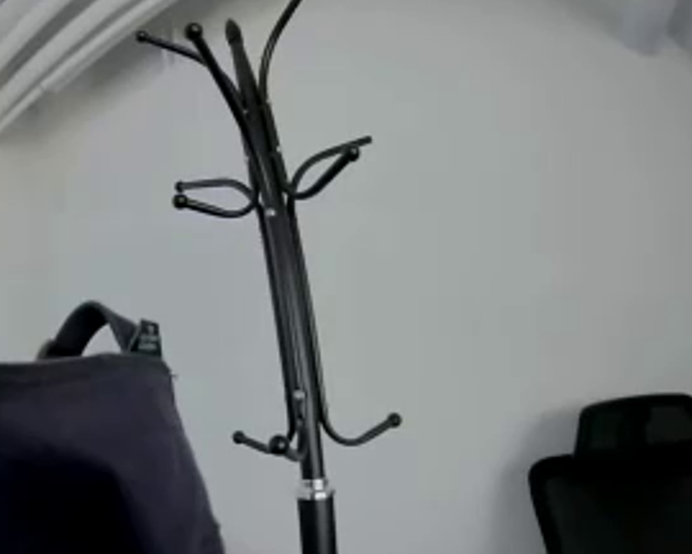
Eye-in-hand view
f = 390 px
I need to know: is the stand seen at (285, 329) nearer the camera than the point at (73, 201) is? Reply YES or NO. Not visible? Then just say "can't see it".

YES

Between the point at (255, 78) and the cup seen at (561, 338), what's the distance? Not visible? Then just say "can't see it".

can't see it

